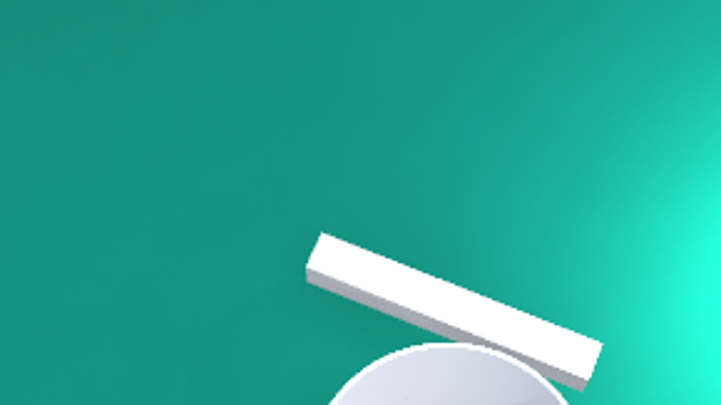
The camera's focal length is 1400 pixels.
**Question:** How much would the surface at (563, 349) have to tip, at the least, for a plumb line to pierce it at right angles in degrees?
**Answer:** 0

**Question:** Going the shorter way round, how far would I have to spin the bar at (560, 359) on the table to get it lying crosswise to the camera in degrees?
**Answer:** 23

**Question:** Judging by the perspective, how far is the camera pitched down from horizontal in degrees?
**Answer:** 66

